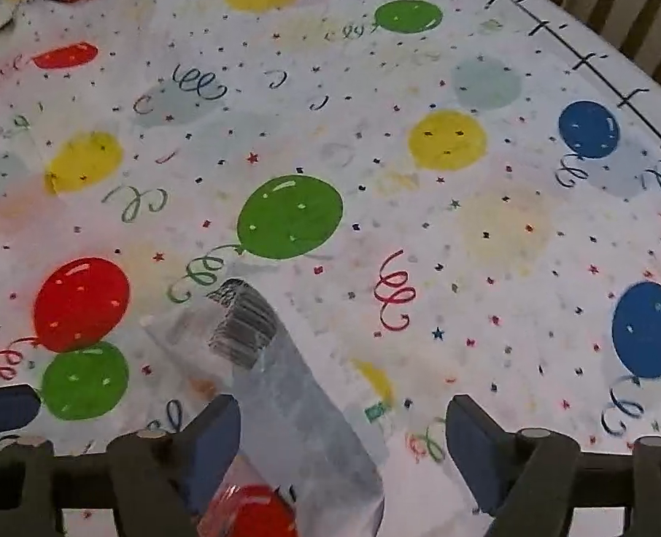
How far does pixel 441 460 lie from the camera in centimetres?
20.0

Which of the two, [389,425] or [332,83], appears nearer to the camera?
[389,425]

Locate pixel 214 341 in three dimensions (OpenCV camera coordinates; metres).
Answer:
(-0.042, 0.026, 0.191)

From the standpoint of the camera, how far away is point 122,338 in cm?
22.0

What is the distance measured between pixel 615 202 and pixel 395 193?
4.74 inches

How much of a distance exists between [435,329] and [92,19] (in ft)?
1.016

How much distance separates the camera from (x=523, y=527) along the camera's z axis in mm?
62

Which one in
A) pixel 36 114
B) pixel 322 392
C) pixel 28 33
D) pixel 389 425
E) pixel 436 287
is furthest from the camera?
pixel 28 33

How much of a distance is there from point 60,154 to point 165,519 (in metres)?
0.256

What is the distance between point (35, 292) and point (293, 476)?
0.143m

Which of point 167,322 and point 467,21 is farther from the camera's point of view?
point 467,21

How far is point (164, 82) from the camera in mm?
294

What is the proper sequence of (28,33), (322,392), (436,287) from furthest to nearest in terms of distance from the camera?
(28,33) > (436,287) > (322,392)

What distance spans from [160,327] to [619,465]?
154 millimetres

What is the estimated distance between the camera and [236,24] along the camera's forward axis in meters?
0.323

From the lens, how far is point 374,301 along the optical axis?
23.2 centimetres

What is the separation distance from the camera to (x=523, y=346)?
0.223 m

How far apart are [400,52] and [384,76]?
25 millimetres

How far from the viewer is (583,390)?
0.701 feet

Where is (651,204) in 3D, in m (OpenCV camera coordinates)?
(0.176, -0.036, 0.262)

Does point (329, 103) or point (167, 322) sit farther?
point (329, 103)

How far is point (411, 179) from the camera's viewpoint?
26.5 cm

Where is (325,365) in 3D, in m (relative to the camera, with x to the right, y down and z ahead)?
(-0.002, 0.032, 0.180)
